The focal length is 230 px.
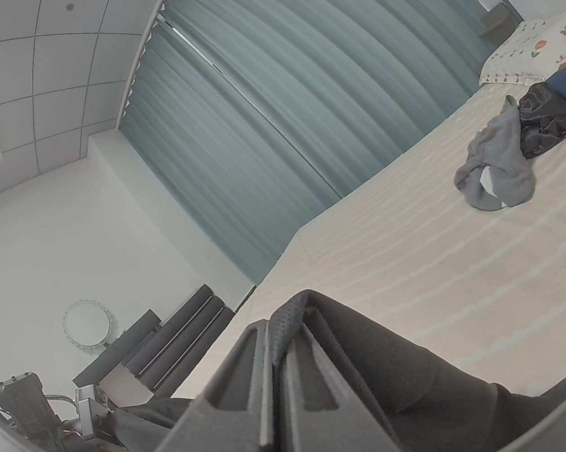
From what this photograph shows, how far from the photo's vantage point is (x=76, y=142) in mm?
2127

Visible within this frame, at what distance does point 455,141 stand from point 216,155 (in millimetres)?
1975

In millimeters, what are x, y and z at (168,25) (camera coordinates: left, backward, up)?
(1095, -1590, 1918)

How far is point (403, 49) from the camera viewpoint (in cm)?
114.3

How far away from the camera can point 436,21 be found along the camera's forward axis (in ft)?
3.163

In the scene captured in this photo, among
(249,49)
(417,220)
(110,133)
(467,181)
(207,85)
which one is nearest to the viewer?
(467,181)

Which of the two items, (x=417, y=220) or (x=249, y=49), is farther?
(x=249, y=49)

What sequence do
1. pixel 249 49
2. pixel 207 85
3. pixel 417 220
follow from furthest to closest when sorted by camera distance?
pixel 207 85 → pixel 249 49 → pixel 417 220

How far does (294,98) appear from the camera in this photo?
159.3 cm

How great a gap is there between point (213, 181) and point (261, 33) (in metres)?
1.480

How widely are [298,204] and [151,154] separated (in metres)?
1.978

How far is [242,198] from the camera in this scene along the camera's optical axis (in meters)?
2.298

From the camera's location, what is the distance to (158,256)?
2.613m

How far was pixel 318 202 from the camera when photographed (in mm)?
1965

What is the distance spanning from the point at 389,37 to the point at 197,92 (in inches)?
65.98

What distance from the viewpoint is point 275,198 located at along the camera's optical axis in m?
2.130

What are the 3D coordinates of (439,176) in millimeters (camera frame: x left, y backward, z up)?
(-514, -671, 150)

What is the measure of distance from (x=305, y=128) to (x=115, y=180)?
2.315 meters

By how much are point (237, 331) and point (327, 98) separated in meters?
1.555

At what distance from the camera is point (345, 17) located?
1156 mm

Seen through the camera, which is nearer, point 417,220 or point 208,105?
point 417,220

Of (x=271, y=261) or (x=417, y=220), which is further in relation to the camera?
(x=271, y=261)

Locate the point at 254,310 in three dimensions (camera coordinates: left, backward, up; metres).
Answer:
(0.123, -1.018, -0.380)
